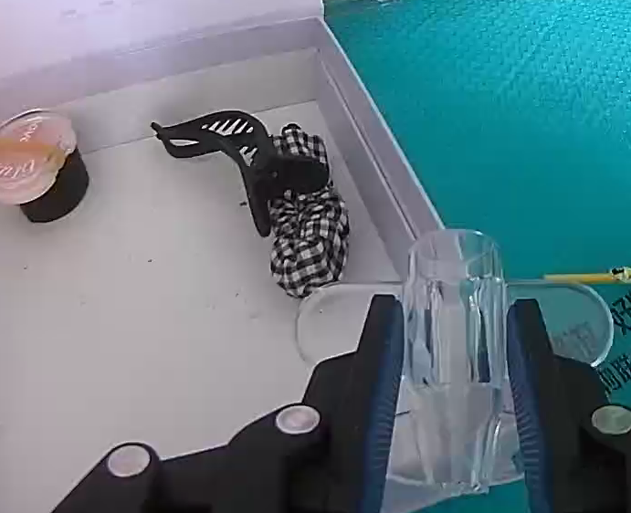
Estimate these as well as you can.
1. When you look at this photo, can you tell me which of the two, point (13, 105) or point (615, 476), is positioned farther away from the camera that took it?
Point (13, 105).
2. Is point (264, 391) at a shallower depth than point (241, 120)? Write 1 for yes and 0 for no.
1
3. Range to point (295, 59)? Report lengths in cm. Roughly is fine.
I'd say 28 cm.
4. For this image, is point (498, 193) less than 50 cm away from the camera? Write 1 for yes and 0 for no.
1
